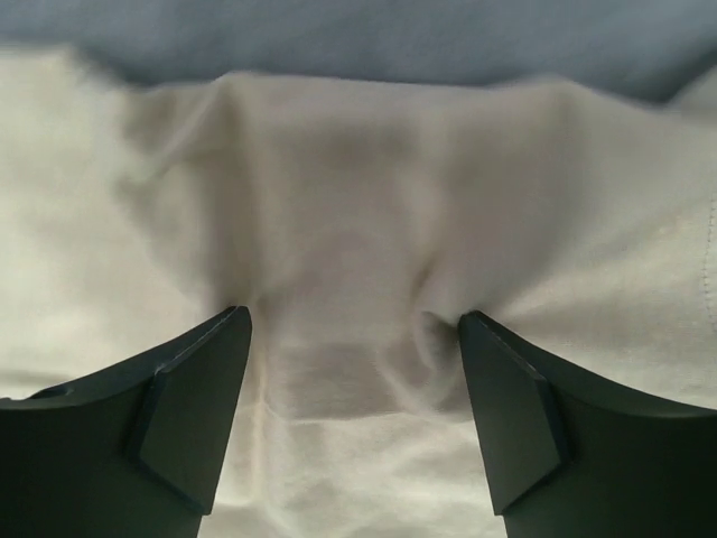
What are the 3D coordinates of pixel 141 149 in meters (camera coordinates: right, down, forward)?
(-0.069, -0.037, 0.137)

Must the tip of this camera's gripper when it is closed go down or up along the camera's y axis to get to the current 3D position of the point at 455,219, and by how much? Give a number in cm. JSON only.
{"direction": "up", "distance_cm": 3.3}

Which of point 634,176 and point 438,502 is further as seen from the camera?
point 438,502

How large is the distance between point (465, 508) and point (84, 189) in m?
0.188

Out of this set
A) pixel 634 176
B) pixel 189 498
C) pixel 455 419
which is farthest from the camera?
pixel 455 419

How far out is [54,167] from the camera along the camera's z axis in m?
0.150

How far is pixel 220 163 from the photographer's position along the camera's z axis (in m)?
0.138

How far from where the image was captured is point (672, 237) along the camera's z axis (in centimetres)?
12.5

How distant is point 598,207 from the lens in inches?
4.86

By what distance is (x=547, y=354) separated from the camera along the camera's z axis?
103 millimetres

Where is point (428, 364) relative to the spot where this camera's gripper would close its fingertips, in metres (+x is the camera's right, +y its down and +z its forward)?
(0.026, 0.015, 0.001)

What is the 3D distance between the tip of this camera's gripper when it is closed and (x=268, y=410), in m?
0.052

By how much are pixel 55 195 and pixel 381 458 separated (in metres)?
0.155

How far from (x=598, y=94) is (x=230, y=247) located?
0.386 feet

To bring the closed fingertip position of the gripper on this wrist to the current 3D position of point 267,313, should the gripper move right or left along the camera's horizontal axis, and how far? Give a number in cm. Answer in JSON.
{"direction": "left", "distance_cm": 3.0}

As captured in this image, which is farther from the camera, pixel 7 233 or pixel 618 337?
pixel 7 233

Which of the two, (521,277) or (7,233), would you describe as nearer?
(521,277)

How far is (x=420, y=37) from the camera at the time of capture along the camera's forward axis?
12.0 cm

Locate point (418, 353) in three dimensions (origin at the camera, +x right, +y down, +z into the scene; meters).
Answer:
(0.020, 0.029, 0.150)

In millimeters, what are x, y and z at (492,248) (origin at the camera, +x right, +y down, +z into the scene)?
(40, -6, 132)

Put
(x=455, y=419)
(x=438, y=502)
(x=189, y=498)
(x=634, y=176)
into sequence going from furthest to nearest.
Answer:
(x=438, y=502) > (x=455, y=419) > (x=634, y=176) > (x=189, y=498)

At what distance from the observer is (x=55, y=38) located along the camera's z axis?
135 millimetres

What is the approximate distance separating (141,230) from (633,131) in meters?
0.153

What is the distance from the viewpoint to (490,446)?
0.117 metres

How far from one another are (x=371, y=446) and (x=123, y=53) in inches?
6.32

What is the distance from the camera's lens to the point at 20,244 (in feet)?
0.526
